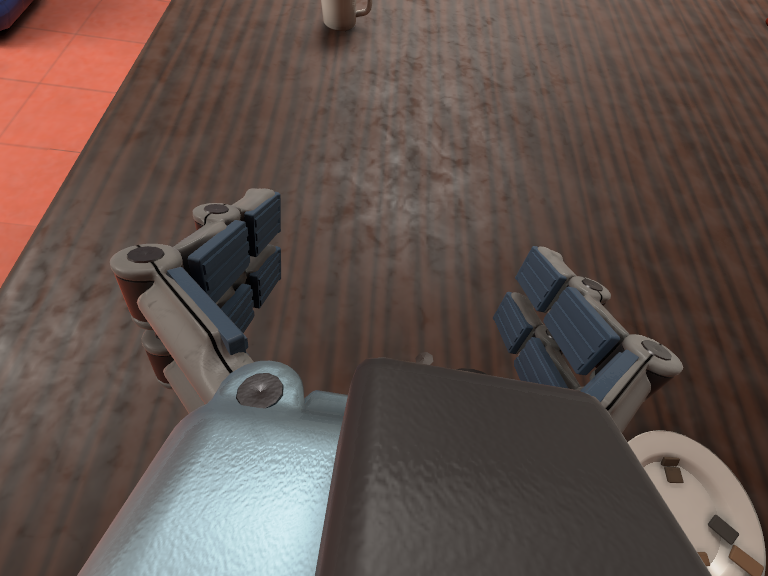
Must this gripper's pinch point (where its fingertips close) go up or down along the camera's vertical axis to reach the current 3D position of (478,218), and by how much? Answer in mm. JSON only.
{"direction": "up", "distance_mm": 114}

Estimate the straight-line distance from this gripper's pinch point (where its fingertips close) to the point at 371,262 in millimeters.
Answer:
335

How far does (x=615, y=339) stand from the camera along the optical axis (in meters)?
0.091

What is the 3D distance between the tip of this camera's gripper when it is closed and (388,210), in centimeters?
39.2

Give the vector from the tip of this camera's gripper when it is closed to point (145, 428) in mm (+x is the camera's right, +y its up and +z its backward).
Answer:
(-316, -195, -226)

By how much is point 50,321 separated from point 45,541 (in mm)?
269

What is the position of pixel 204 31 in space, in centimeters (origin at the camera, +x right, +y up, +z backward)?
(-40.2, 57.5, -65.0)

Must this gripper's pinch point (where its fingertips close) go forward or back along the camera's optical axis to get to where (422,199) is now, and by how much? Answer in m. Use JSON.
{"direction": "forward", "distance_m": 0.385}

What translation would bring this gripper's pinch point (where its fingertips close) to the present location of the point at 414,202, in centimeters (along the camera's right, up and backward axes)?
(4.8, 14.3, -38.2)

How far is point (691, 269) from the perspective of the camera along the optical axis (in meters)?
0.525

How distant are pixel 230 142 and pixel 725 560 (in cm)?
96.4

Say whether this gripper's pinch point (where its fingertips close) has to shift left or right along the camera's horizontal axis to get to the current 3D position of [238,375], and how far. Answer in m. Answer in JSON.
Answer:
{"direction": "left", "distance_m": 0.035}

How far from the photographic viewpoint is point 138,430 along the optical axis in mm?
374

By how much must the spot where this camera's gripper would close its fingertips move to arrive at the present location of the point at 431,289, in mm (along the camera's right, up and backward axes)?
(70, -16, -324)

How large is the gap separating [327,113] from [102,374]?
1.897ft

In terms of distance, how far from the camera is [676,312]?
492mm

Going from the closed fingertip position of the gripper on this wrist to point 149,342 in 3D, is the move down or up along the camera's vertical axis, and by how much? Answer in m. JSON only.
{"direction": "down", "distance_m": 0.030}

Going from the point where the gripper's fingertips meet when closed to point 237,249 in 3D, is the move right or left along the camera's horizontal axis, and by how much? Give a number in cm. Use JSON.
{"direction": "left", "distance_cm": 5.9}

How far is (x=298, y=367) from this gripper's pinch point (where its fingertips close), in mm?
323

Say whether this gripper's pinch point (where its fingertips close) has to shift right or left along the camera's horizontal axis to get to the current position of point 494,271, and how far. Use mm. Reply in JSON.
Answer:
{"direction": "right", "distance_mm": 180}
